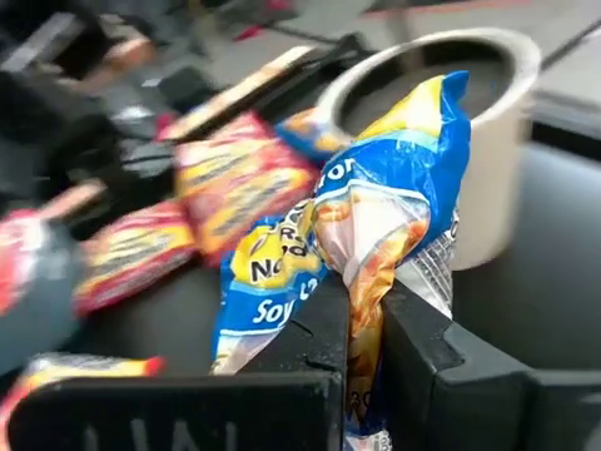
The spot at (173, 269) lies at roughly 0.45 meters from the camera.
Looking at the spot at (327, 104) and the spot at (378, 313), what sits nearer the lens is the spot at (378, 313).
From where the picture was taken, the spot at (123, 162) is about 0.61 meters away.
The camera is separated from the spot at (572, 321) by 0.25 meters.
